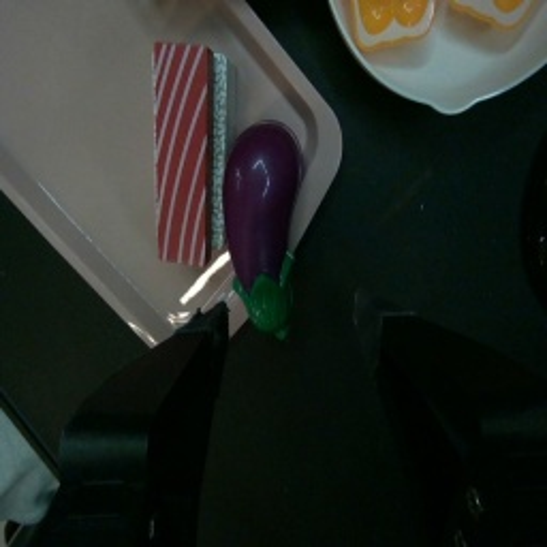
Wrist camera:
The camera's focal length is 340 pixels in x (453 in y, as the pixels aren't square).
Determine the distance from the dark counter seen at (426, 236) to the white plate seen at (439, 43). Roughly is fine.
Approximately 7 centimeters
Need to know if the white plate seen at (439, 43) is further from the camera than the dark counter seen at (426, 236). True or false?
False
what's the real distance the pink tray seen at (86, 129) to the eggplant seen at (261, 214)
Roughly is fine.
Approximately 13 centimeters
Of the red-and-white striped block seen at (184, 150) and the pink tray seen at (86, 129), which is a longer way from the camera?
The pink tray
As seen in the photo, which lies farther from the camera: point (520, 411) or the eggplant seen at (261, 214)?
The eggplant seen at (261, 214)
Say the depth of point (509, 385). Roughly is fine.
Approximately 7 centimeters
